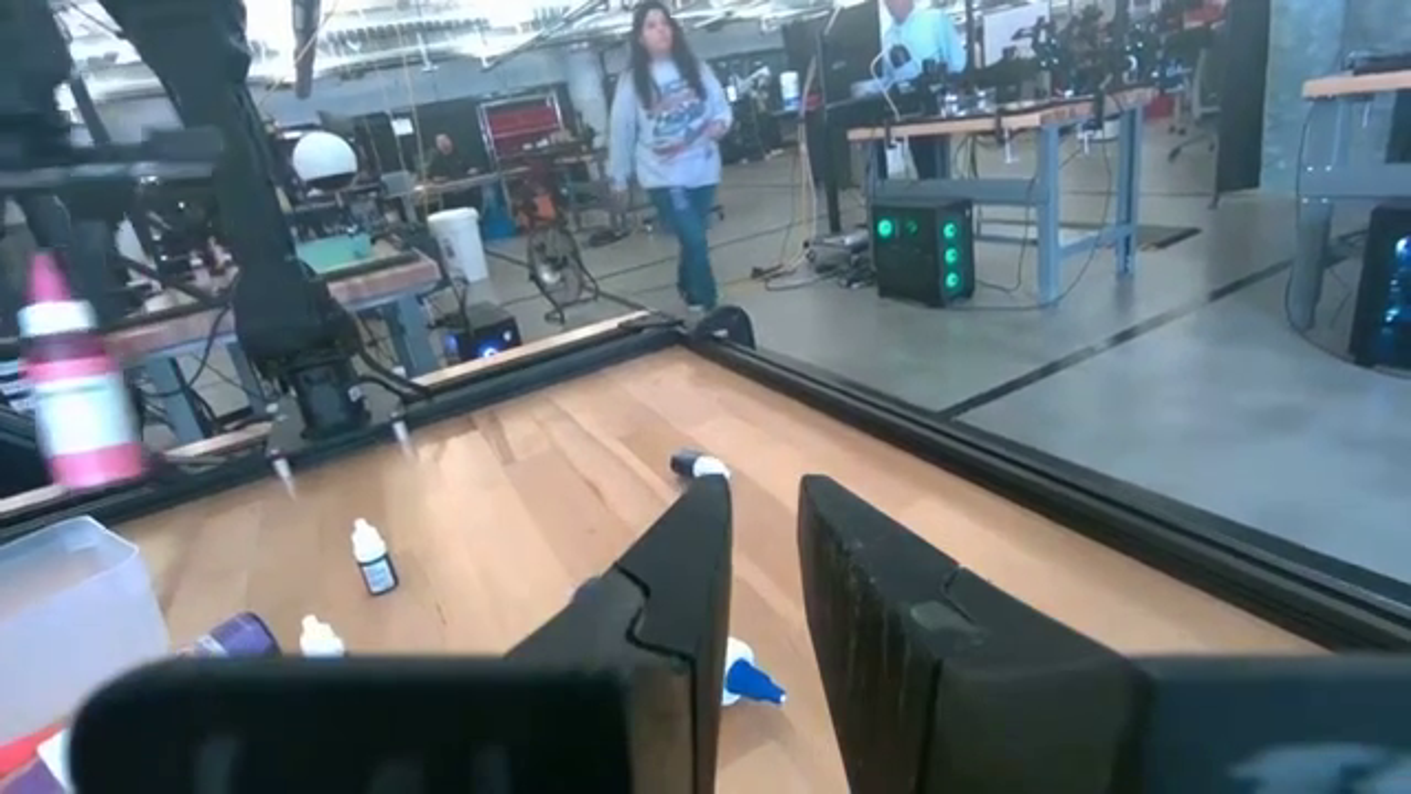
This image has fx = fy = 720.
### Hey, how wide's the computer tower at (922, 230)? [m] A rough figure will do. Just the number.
0.5

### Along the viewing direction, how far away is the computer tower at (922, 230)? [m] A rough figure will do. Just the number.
3.3

